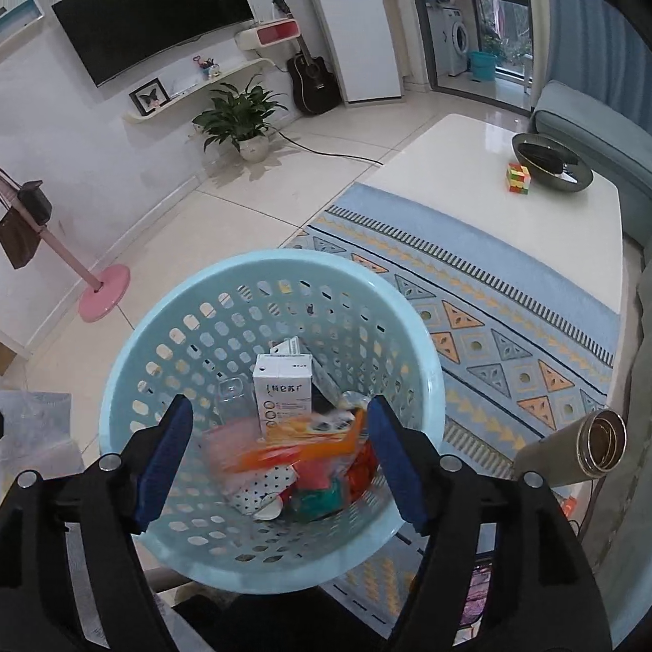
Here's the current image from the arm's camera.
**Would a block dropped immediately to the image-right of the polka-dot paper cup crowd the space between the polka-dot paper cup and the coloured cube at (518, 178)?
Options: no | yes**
yes

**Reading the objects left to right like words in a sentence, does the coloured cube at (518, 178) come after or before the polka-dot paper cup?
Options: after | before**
after

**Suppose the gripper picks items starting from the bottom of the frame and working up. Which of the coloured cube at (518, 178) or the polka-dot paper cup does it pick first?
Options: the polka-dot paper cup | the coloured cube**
the polka-dot paper cup

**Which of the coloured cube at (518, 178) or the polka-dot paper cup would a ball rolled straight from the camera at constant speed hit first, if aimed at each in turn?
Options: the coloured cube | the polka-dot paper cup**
the polka-dot paper cup

